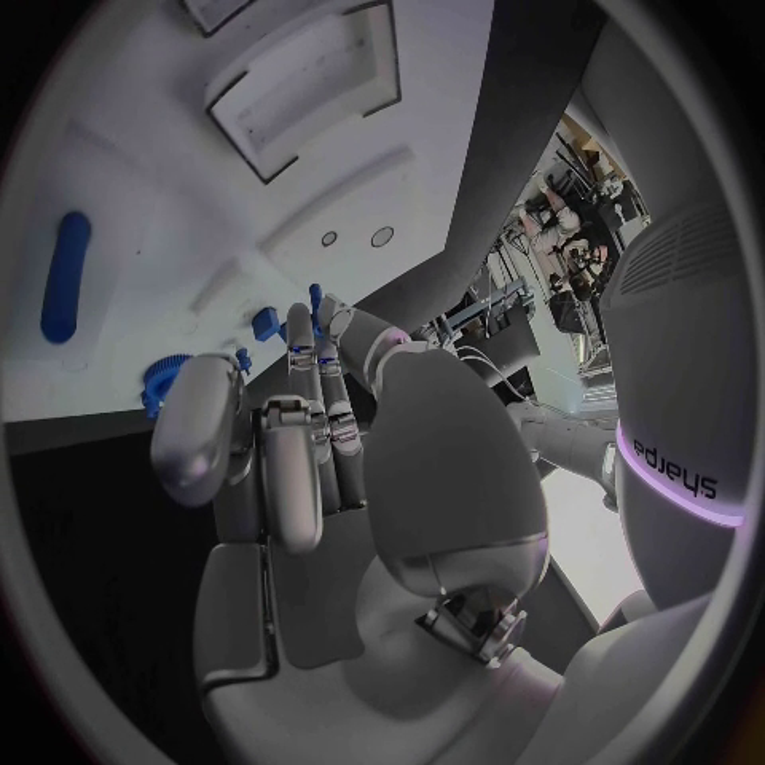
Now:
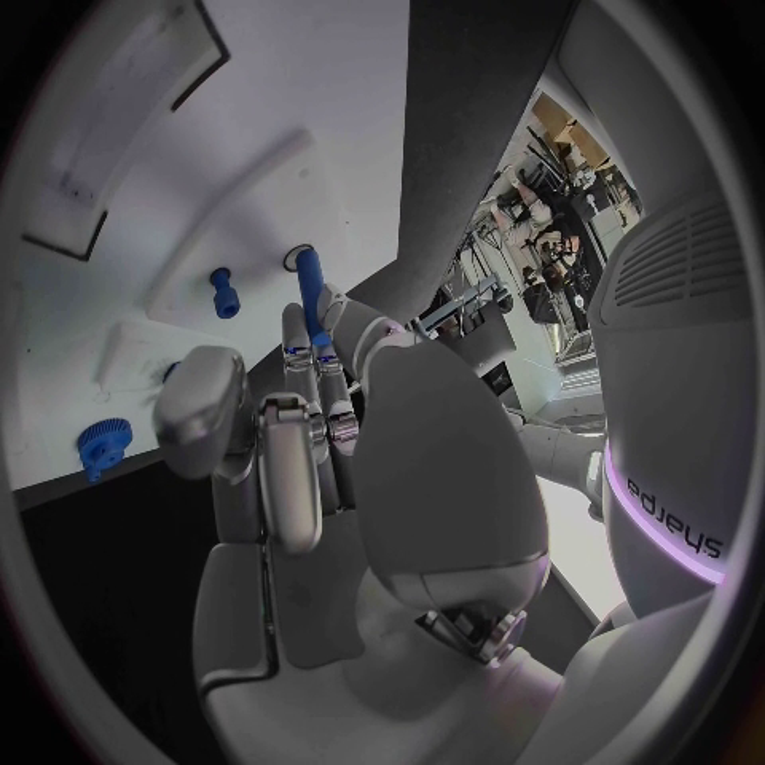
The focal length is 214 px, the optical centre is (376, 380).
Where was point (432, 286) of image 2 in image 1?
[465, 282]
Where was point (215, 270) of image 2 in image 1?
[328, 232]
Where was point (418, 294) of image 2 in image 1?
[452, 287]
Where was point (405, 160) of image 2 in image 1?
[462, 174]
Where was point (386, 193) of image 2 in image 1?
[446, 197]
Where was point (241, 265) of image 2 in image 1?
[345, 233]
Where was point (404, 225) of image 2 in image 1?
[453, 223]
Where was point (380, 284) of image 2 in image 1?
[426, 272]
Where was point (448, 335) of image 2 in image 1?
[473, 336]
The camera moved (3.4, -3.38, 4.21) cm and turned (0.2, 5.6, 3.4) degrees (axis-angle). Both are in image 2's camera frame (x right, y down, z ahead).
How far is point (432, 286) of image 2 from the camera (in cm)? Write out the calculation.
Same point in image 1: (465, 282)
Lens distortion: too large to triangulate
Depth ≈ 42.8 cm
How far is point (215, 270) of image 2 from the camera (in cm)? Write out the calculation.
Same point in image 1: (328, 232)
Lens distortion: too large to triangulate
Depth ≈ 9.1 cm
